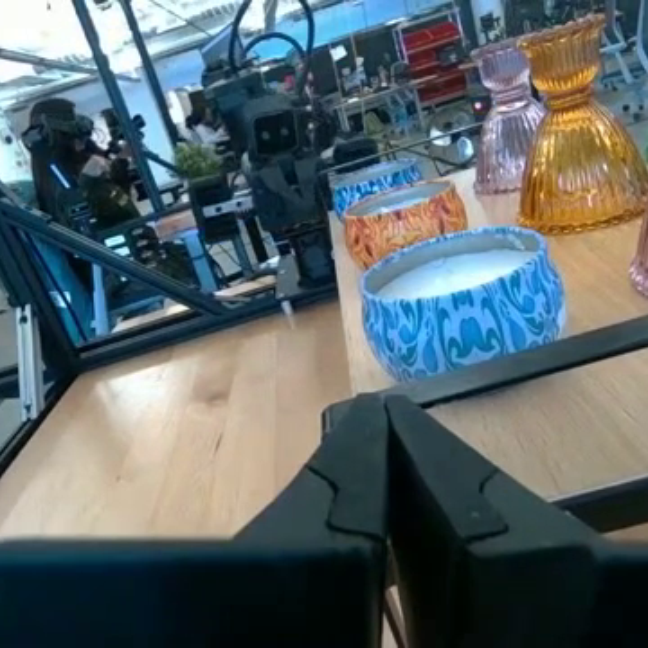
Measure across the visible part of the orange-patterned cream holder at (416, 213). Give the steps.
Real size ≈ 5.8 cm
Edges: (346, 241), (458, 196)
Apparent size = sqrt((458 - 346)^2 + (241 - 196)^2) = 121 px
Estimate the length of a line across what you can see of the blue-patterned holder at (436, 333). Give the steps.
Real size ≈ 5.7 cm
Edges: (365, 325), (557, 272)
Apparent size = sqrt((557 - 365)^2 + (325 - 272)^2) = 199 px
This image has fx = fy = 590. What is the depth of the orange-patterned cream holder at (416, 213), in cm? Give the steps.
Depth = focal length * real size / apparent size = 590 * 5.8 / 121 = 28.3 cm
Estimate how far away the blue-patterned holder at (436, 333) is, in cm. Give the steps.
Depth = focal length * real size / apparent size = 590 * 5.7 / 199 = 16.9 cm
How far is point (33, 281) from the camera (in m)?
0.729
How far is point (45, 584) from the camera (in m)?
0.034
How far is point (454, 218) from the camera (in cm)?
27.9
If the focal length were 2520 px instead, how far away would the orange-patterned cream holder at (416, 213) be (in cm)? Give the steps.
Depth = focal length * real size / apparent size = 2520 * 5.8 / 121 = 120.8 cm
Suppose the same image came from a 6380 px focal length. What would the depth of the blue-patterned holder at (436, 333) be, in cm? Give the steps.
Depth = focal length * real size / apparent size = 6380 * 5.7 / 199 = 182.7 cm
